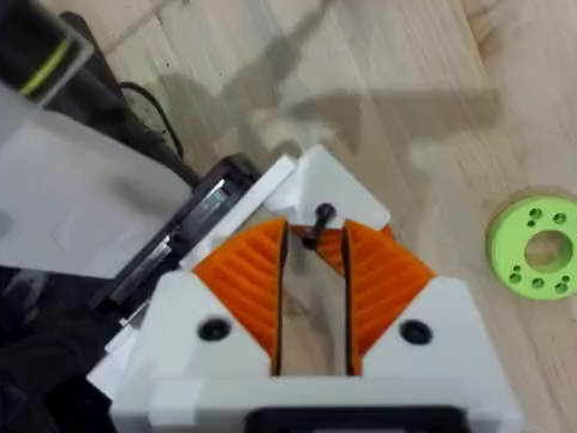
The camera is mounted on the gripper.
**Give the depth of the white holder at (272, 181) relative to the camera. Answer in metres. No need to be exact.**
0.20 metres.

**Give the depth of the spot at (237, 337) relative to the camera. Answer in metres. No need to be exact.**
0.11 metres.

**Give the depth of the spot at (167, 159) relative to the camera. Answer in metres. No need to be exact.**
0.22 metres.

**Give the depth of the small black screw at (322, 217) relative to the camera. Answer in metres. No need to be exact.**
0.21 metres.

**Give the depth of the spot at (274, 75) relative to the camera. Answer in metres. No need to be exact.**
0.37 metres.

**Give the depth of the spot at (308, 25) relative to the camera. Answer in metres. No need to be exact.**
0.36 metres.

